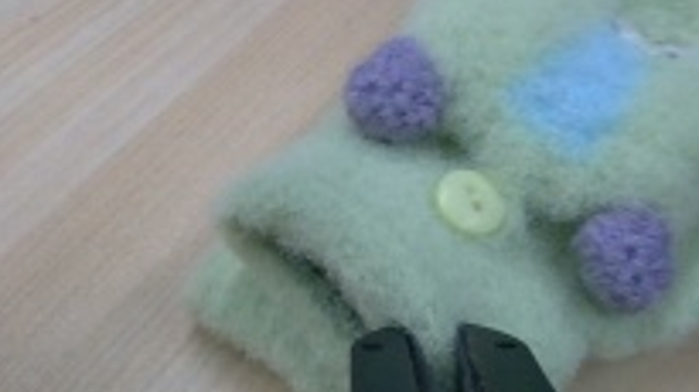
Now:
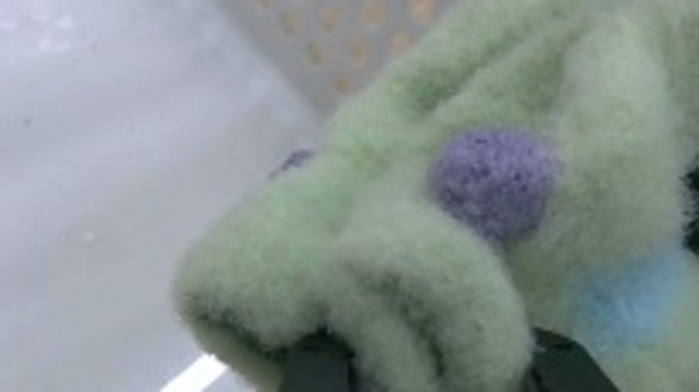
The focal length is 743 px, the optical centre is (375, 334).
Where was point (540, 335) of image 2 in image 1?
moved
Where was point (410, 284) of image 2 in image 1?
moved
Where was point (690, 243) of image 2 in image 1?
moved
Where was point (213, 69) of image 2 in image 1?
out of view
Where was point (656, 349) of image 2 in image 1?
moved
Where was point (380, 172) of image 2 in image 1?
moved
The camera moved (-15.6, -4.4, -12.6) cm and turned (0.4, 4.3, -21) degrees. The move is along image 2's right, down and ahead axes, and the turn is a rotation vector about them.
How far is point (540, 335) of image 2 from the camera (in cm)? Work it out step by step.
Same point in image 1: it moved, so can't triangulate
Estimated depth: about 9.4 cm
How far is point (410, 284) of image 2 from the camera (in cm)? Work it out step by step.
Same point in image 1: it moved, so can't triangulate
Estimated depth: about 8.4 cm
